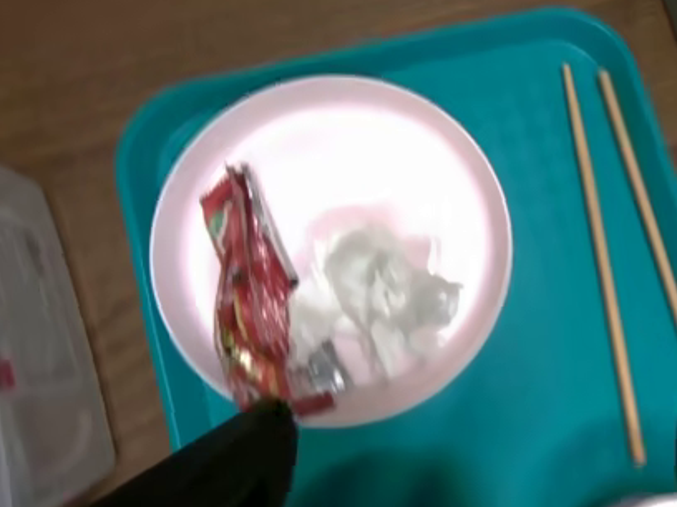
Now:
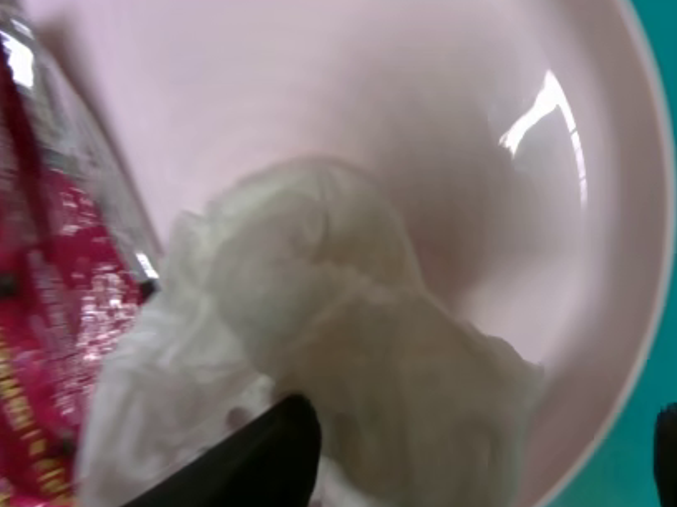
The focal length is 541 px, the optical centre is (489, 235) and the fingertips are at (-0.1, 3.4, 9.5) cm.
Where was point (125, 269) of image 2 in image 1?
[284, 273]
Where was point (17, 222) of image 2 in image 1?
[245, 254]
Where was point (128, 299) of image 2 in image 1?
[284, 287]
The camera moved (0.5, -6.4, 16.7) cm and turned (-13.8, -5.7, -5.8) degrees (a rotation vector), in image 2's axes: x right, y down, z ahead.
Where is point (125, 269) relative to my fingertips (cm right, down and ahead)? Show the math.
In image 1: (284, 273)
Lens distortion: small
With the camera's turn undone = (284, 273) rotated by (13.8, 5.7, 5.8) degrees = (345, 125)
Shift in x = 345 - 125 = 220 px
Pixels from centre = 345 - 489 = -144 px
Depth = (focal length * move right - pixels from centre * move ahead) / shift = (541 * 0.5 - (-144) * 16.7) / 220 = (270.5 - (-2404.8)) / 220 = 2675.3 / 220 = 12.2 cm
Right of the camera = (x - centre x) * depth / focal length = (125 - 489) * 12.2 / 541 = -8.2 cm
Down from the camera = (y - centre y) * depth / focal length = (269 - 235) * 12.2 / 541 = 0.8 cm
From the fingertips = (right, down, depth) - fingertips = (-8.2, 0.8, 12.2) - (-0.1, 3.4, 9.5) = (-8.1, -2.6, 2.7) cm
If I closed now, would that point be between the fingertips? no
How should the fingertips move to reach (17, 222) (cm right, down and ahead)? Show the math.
In image 1: (245, 254)
Lens distortion: small
With the camera's turn undone = (245, 254) rotated by (13.8, 5.7, 5.8) degrees = (308, 102)
Shift in x = 308 - 17 = 291 px
Pixels from centre = 308 - 489 = -181 px
Depth = (focal length * move right - pixels from centre * move ahead) / shift = (541 * 0.5 - (-181) * 16.7) / 291 = (270.5 - (-3022.7)) / 291 = 3293.2 / 291 = 11.3 cm
Right of the camera = (x - centre x) * depth / focal length = (17 - 489) * 11.3 / 541 = -9.9 cm
Down from the camera = (y - centre y) * depth / focal length = (222 - 235) * 11.3 / 541 = -0.3 cm
From the fingertips = (right, down, depth) - fingertips = (-9.9, -0.3, 11.3) - (-0.1, 3.4, 9.5) = (-9.8, -3.7, 1.8) cm
If I closed now, would that point be between the fingertips? no
